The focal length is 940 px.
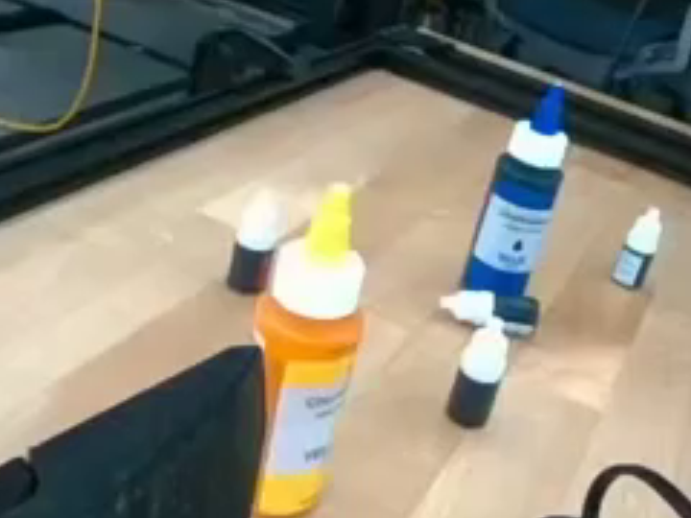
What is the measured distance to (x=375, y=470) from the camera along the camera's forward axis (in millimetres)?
368

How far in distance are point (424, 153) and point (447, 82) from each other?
0.543 feet

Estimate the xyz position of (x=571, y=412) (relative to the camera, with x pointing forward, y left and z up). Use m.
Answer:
(0.431, -0.106, -0.072)

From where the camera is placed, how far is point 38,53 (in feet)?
9.724

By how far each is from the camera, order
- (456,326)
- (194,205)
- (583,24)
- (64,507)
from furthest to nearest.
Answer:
(583,24)
(194,205)
(456,326)
(64,507)

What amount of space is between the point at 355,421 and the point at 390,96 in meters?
0.417

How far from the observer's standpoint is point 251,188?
21.93 inches

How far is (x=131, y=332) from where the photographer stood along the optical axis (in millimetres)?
410

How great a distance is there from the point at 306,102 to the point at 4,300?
13.57 inches

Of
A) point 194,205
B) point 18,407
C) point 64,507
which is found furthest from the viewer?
point 194,205

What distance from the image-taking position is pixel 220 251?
1.594ft

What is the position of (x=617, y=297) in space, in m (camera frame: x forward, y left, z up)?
(0.542, -0.162, -0.023)

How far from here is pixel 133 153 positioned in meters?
0.542

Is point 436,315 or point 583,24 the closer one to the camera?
point 436,315

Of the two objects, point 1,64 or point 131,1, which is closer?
point 1,64

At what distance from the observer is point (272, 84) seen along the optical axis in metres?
0.678

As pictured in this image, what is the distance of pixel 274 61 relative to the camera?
684 mm

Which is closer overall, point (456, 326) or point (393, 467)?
point (393, 467)

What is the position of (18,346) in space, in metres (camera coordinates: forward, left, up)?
(0.386, 0.129, -0.035)

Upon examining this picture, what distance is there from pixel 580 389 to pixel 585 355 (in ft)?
0.108

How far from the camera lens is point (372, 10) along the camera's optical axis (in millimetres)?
2231

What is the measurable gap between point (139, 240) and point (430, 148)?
27.0 cm

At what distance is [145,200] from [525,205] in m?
0.207
